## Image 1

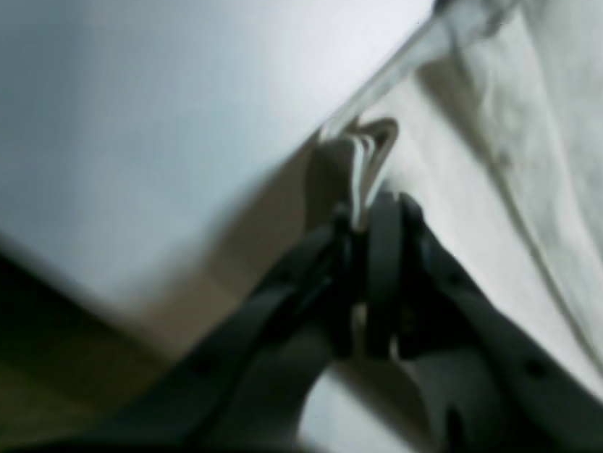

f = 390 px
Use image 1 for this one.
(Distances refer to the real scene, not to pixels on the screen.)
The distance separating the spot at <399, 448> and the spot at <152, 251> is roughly 128 millimetres.
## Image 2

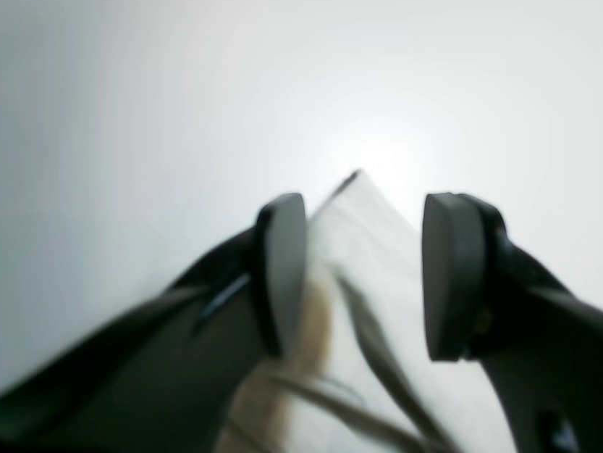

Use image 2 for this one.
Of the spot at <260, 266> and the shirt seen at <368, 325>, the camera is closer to the spot at <260, 266>.
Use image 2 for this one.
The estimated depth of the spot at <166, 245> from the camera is 182 millimetres.
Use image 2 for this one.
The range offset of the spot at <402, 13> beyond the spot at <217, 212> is 52 millimetres.
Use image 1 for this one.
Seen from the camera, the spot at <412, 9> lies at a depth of 140 millimetres.
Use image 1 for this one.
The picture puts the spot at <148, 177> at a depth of 131 millimetres.
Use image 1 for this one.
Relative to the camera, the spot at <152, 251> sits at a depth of 134 millimetres.
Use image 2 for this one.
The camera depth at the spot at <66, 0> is 201 millimetres.
